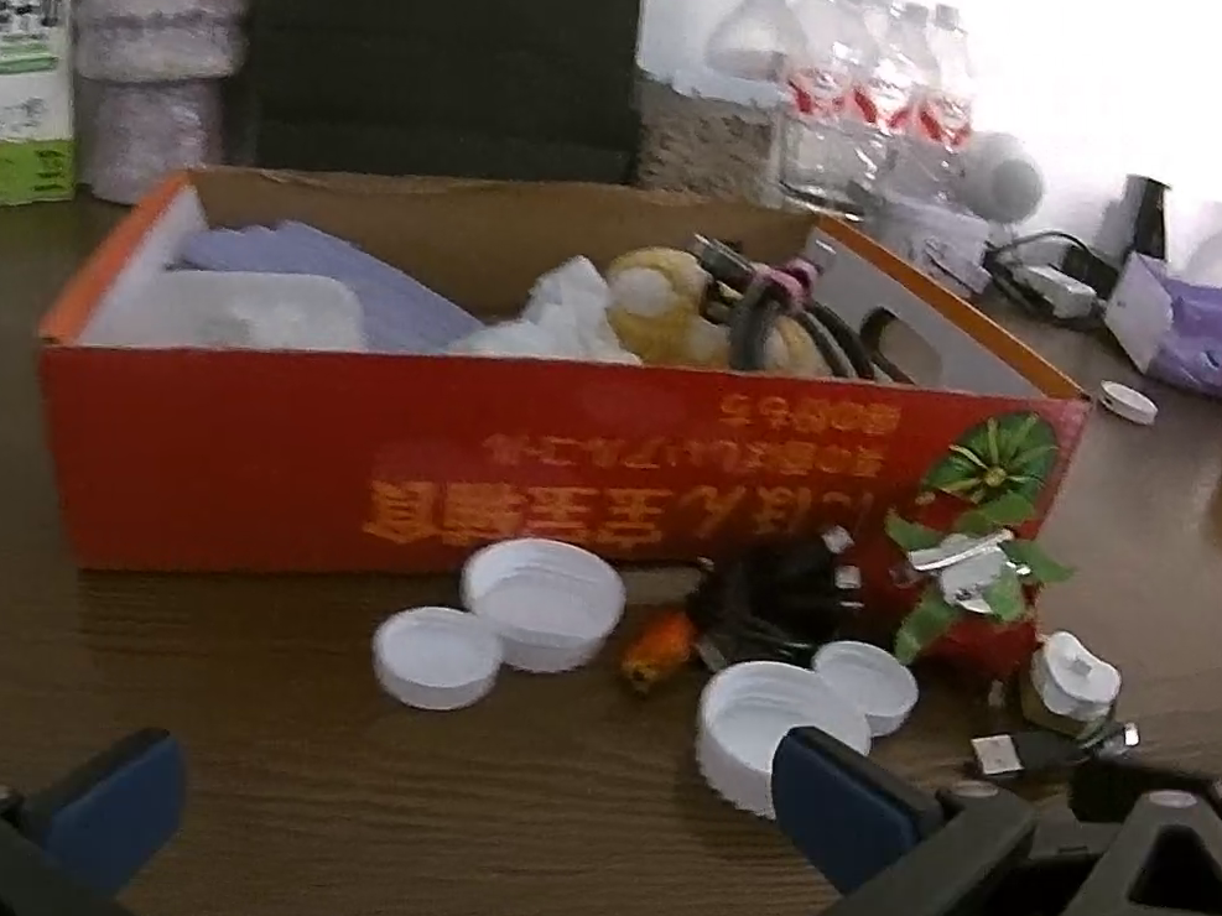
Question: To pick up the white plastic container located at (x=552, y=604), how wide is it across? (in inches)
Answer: 1.7 inches.

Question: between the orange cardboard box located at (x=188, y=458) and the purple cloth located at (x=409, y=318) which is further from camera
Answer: The purple cloth.

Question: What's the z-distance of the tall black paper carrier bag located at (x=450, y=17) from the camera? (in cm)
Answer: 55.3 centimetres.

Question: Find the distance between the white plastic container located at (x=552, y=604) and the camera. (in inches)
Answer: 9.6 inches.

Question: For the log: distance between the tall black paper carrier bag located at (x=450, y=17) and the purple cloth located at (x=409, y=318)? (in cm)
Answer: 31.1 centimetres.

